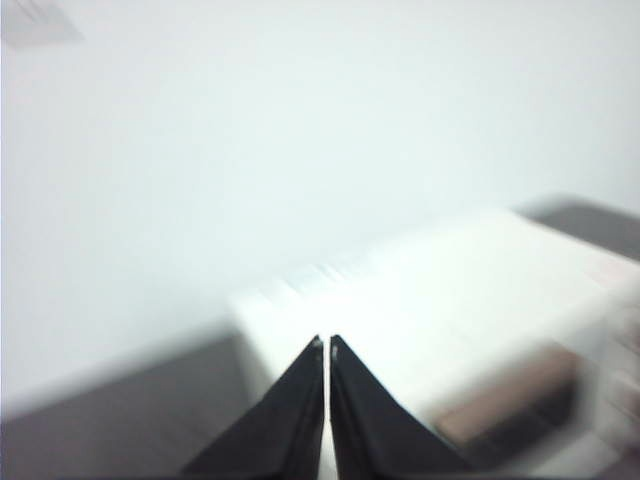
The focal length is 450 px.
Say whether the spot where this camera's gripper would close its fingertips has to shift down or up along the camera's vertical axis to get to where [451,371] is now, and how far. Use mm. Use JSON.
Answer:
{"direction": "down", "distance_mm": 68}

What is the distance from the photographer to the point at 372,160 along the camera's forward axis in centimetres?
79.8

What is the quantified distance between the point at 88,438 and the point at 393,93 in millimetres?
687

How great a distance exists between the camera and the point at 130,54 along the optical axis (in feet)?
1.94

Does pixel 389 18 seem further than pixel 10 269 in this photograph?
Yes

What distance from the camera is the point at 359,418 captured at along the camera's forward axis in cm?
7.9

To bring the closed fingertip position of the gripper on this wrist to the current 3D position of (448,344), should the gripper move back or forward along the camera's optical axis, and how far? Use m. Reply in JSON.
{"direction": "forward", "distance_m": 0.244}

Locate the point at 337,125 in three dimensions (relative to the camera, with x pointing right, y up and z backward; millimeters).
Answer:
(16, 190, -749)

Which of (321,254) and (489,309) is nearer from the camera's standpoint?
(489,309)

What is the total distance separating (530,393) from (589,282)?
6.14 inches

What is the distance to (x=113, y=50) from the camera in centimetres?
58.1

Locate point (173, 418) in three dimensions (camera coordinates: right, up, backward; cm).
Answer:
(-20.9, -24.1, -61.8)

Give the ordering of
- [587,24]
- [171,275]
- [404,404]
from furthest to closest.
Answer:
[587,24]
[171,275]
[404,404]

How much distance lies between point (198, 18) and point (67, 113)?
21.0cm

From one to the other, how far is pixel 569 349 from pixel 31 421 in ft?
2.29

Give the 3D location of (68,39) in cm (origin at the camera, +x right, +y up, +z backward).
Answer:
(-31.7, 24.6, -55.7)

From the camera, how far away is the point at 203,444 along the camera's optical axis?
1.864 feet

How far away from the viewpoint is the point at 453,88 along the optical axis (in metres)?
0.82

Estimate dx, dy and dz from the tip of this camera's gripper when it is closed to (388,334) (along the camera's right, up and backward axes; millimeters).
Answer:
(51, -51, -266)

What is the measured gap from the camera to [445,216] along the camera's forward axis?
2.974 feet

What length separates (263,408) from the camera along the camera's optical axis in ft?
0.28

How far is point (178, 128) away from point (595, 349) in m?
0.57

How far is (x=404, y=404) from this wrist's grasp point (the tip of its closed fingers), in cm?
21.7

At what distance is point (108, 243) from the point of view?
661 millimetres

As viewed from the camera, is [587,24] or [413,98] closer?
[413,98]

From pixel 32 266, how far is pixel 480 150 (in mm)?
780

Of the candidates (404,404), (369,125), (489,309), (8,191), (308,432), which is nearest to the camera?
(308,432)
